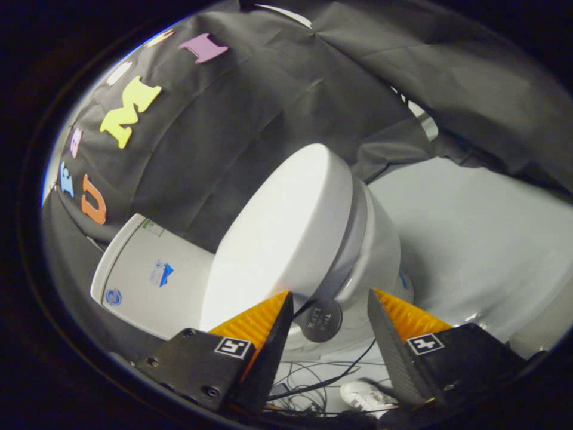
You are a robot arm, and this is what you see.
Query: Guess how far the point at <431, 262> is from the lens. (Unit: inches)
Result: Around 17.4 inches.
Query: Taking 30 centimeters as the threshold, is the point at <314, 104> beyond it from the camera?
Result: Yes.
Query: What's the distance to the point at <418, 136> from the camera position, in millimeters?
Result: Around 718 millimeters.
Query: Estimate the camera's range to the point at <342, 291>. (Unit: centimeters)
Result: Around 17.7 centimeters.
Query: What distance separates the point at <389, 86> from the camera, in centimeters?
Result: Around 57.5 centimeters.
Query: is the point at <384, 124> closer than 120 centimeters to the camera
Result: Yes.
